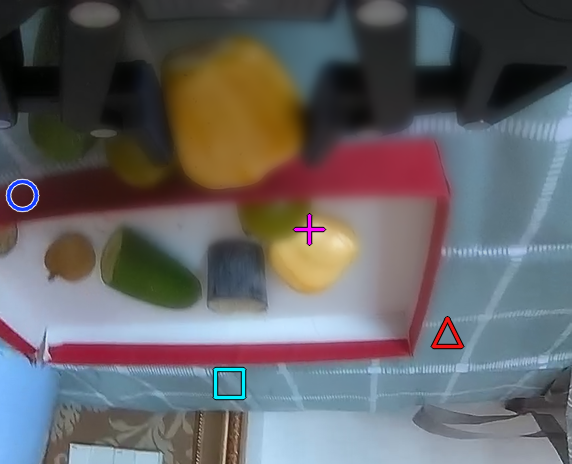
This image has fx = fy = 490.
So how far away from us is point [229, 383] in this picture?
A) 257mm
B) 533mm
B) 533mm

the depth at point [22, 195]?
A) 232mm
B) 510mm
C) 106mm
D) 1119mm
A) 232mm

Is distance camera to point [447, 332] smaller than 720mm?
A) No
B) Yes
B) Yes

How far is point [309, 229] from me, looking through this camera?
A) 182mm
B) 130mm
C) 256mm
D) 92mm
C) 256mm

